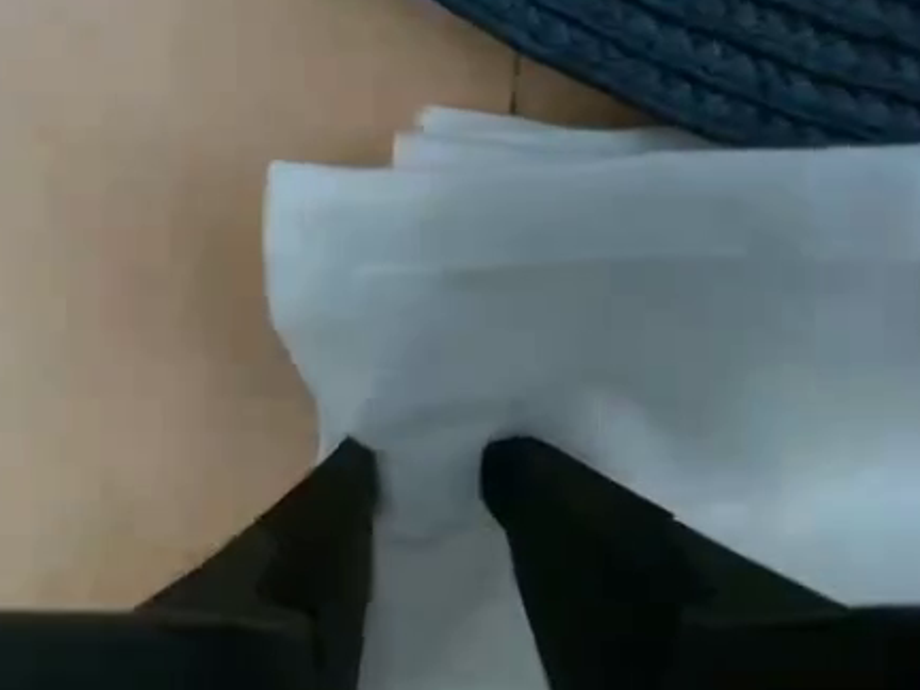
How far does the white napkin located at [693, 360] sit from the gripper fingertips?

40 mm.

